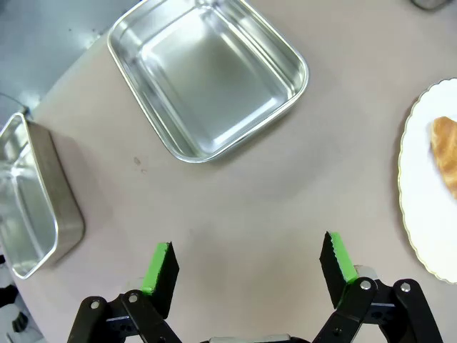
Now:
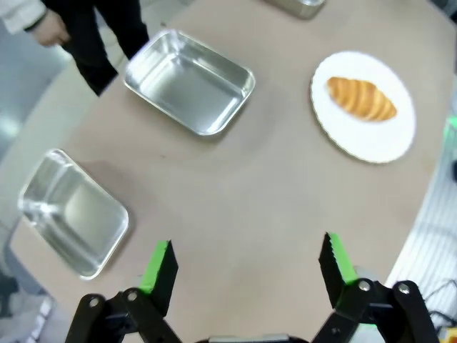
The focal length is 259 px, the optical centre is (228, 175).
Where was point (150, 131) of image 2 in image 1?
[135, 116]
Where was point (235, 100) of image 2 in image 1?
[273, 102]
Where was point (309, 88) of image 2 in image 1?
[403, 122]
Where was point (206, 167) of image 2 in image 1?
[190, 198]
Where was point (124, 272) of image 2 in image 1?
[63, 279]
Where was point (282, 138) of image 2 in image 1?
[328, 193]
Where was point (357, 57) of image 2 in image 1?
out of view
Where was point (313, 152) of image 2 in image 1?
[367, 234]
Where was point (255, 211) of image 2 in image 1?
[237, 291]
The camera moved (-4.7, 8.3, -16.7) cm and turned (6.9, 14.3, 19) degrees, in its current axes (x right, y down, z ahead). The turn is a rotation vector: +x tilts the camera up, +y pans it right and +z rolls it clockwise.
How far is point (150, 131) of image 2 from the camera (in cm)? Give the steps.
Match in image 1: (135, 116)
Lens distortion: too large to triangulate
Estimated depth ≈ 40.1 cm
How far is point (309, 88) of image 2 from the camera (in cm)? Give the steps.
Match in image 1: (403, 122)
Lens distortion: too large to triangulate
Estimated depth ≈ 42.6 cm
